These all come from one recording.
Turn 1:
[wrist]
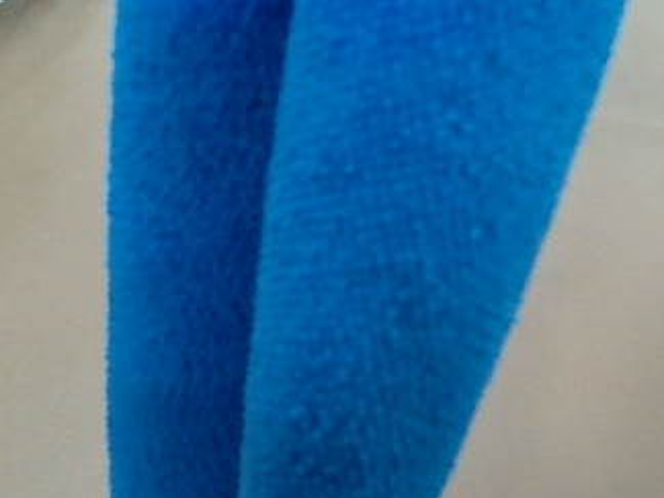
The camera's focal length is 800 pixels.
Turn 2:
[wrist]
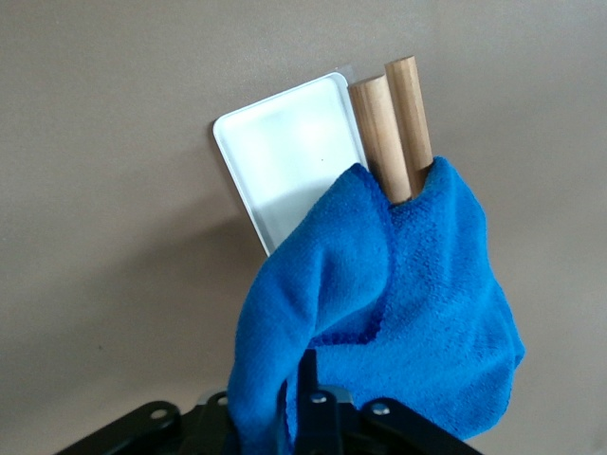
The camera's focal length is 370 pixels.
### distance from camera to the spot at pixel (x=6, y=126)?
About 7.6 in.

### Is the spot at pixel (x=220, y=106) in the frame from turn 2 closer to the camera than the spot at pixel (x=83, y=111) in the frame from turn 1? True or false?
True.

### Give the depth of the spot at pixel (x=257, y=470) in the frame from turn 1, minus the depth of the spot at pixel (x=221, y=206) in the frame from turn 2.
-6.6 in.

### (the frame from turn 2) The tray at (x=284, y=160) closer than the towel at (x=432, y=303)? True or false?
False.

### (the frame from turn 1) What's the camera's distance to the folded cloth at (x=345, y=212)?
About 2.9 in.

